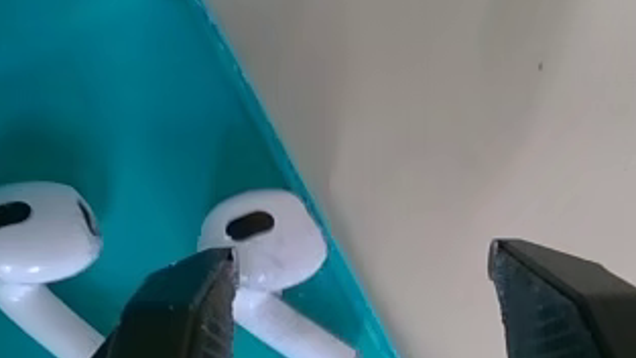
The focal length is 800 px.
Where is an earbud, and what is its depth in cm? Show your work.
Position in the image: (31, 234)
Opposite edges: (3, 310), (94, 220)
Size in pixels = √((94 - 3)² + (310 - 220)²) = 128 px
Actual size ≈ 2.1 cm
Distance = focal length · actual size / size in pixels = 800 · 2.1 / 128 = 13.1 cm
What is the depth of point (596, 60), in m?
0.161
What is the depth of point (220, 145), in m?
0.145
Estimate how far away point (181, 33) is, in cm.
14.5
